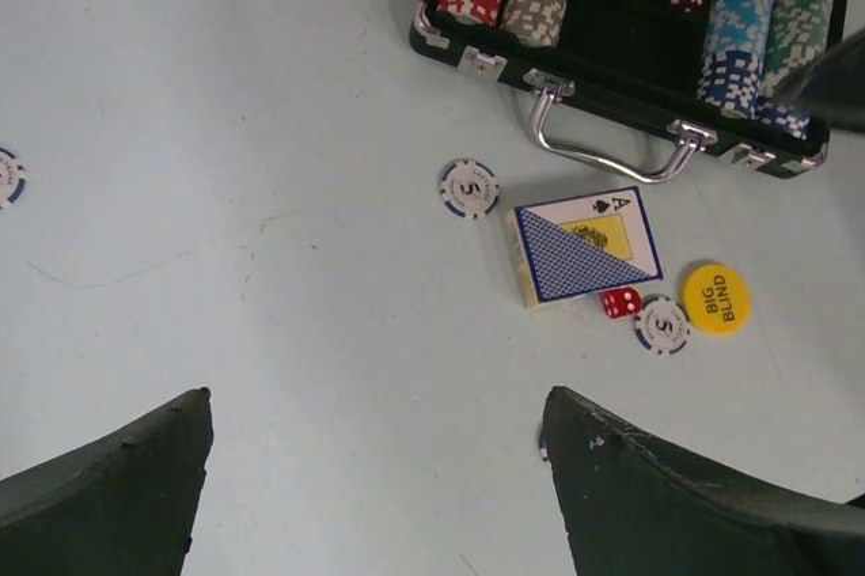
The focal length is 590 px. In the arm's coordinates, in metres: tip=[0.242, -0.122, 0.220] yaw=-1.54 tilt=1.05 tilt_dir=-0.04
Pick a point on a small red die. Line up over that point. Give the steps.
Small red die: pixel (619, 299)
Where the gripper would land: (333, 418)
Gap right in the image ≈ 0.186 m
Gap up in the image ≈ 0.077 m
Image right, in the arm's axes = (cos(yaw), sin(yaw)) = (cos(-1.54), sin(-1.54)) = (0.031, -1.000)
Image up, in the arm's axes = (-sin(yaw), cos(yaw)) = (1.000, 0.031)
Move = gap right × image right + gap up × image up = 0.186 × (0.031, -1.000) + 0.077 × (1.000, 0.031) = (0.083, -0.184) m
Goal = tip + move = (0.242, -0.122) + (0.083, -0.184) = (0.325, -0.306) m
Length of the move = √(0.083² + (-0.184)²) = 0.202 m
Lined up to begin with (within 0.02 m)? 0.202 ≥ 0.02, so no
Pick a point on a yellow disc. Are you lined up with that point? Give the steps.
Yellow disc: pixel (714, 292)
Where the gripper would land: (333, 418)
Gap right in the image ≈ 0.263 m
Gap up in the image ≈ 0.087 m
Image right, in the arm's axes = (cos(yaw), sin(yaw)) = (cos(-1.54), sin(-1.54)) = (0.031, -1.000)
Image up, in the arm's axes = (-sin(yaw), cos(yaw)) = (1.000, 0.031)
Move = gap right × image right + gap up × image up = 0.263 × (0.031, -1.000) + 0.087 × (1.000, 0.031) = (0.095, -0.260) m
Goal = tip + move = (0.242, -0.122) + (0.095, -0.260) = (0.337, -0.382) m
Length of the move = √(0.095² + (-0.260)²) = 0.277 m
Lined up (within 0.02 m)? 0.277 ≥ 0.02, so no
